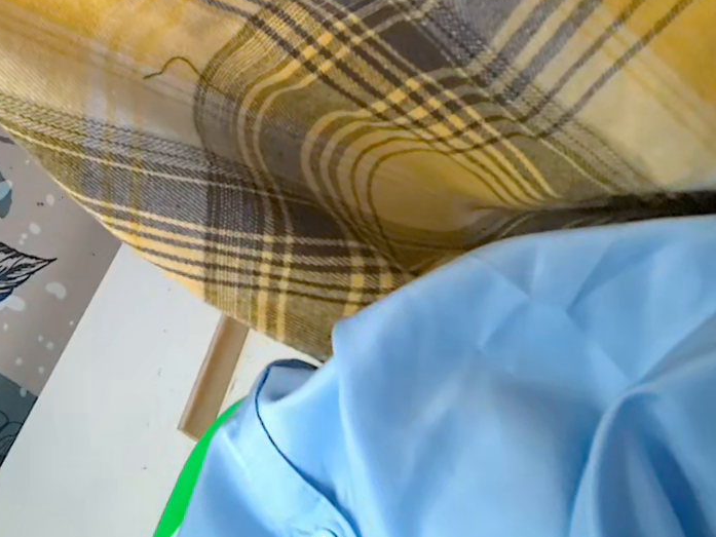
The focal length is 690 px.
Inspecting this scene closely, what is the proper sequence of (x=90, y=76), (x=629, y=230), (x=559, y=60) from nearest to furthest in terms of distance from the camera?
1. (x=90, y=76)
2. (x=559, y=60)
3. (x=629, y=230)

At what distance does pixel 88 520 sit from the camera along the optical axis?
57.0 cm

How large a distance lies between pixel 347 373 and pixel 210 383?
0.33 meters

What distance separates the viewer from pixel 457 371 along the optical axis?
0.27 m

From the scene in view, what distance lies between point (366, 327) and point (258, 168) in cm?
6.8

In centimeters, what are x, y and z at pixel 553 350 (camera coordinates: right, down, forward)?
(6.1, 2.5, 27.0)

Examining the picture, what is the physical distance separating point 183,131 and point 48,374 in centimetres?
65.4

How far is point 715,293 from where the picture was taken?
0.26m

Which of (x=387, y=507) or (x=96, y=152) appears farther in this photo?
(x=387, y=507)

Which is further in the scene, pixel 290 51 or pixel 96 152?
pixel 290 51

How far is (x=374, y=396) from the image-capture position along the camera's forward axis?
0.26m

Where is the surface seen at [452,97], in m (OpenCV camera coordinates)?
(0.029, -0.056, 0.254)

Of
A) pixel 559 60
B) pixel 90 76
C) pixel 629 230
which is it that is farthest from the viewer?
pixel 629 230

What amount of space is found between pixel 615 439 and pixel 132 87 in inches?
6.80

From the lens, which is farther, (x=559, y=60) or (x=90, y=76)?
(x=559, y=60)

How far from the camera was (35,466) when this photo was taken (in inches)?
25.59

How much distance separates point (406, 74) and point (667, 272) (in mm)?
104

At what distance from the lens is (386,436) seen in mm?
252

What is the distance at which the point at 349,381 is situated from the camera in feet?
0.84

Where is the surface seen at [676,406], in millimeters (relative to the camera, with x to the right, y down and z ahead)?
(75, 31, 210)

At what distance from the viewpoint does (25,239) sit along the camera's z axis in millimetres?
756

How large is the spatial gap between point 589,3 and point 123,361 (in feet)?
1.78

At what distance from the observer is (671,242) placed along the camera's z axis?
266 mm
